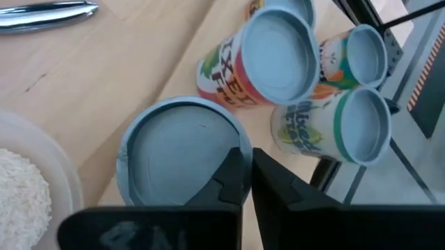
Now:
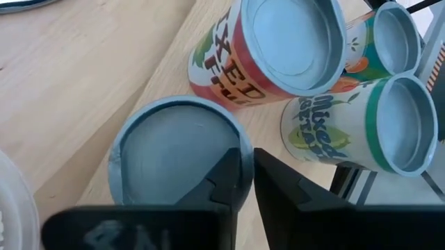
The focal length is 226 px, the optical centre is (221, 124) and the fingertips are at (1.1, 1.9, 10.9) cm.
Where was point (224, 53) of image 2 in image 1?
[227, 71]
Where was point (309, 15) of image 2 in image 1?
[293, 43]
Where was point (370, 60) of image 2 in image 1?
[345, 71]
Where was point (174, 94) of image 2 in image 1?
[180, 95]
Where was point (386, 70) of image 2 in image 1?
[357, 80]
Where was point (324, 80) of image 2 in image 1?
[301, 93]
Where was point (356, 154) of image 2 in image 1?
[327, 148]
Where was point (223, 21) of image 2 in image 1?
[227, 48]
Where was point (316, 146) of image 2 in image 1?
[299, 142]
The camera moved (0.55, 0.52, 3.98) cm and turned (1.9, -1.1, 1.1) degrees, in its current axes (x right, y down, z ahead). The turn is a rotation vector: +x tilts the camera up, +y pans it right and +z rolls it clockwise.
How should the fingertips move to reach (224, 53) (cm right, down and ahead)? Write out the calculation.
Same point in image 1: (227, 71)
Lens distortion: small
With the camera's turn undone = (227, 71) rotated by (-1.9, 1.1, -1.1) degrees = (230, 79)
Parallax in y = 79 − 53 = 26 px
Pixels from centre = 79 − 124 = -45 px
Depth = (focal length × move down − pixels from centre × move ahead) ÷ parallax = (226 × 0.52 − (-45) × 3.98) ÷ 26 = (117.52 − (-179.1)) ÷ 26 = 296.62 ÷ 26 = 11.4 cm
Right of the camera = (x − centre x) × depth ÷ focal length = (224 − 221) × 11.4 ÷ 226 = 0.2 cm
Down from the camera = (y − centre y) × depth ÷ focal length = (53 − 124) × 11.4 ÷ 226 = -3.6 cm
Offset = (right, down, depth) − fingertips = (0.2, -3.6, 11.4) − (1.1, 1.9, 10.9) = (-0.9, -5.5, 0.5) cm
Between the fingers? no
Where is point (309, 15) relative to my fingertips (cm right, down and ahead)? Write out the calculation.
Same point in image 1: (293, 43)
Lens distortion: small
With the camera's turn undone = (293, 43) rotated by (-1.9, 1.1, -1.1) degrees = (295, 49)
Parallax in y = 49 − 15 = 34 px
Pixels from centre = 49 − 124 = -75 px
Depth = (focal length × move down − pixels from centre × move ahead) ÷ parallax = (226 × 0.52 − (-75) × 3.98) ÷ 34 = (117.52 − (-298.5)) ÷ 34 = 416.02 ÷ 34 = 12.2 cm
Right of the camera = (x − centre x) × depth ÷ focal length = (309 − 221) × 12.2 ÷ 226 = 4.8 cm
Down from the camera = (y − centre y) × depth ÷ focal length = (15 − 124) × 12.2 ÷ 226 = -5.9 cm
Offset = (right, down, depth) − fingertips = (4.8, -5.9, 12.2) − (1.1, 1.9, 10.9) = (3.7, -7.8, 1.3) cm
Between the fingers? no
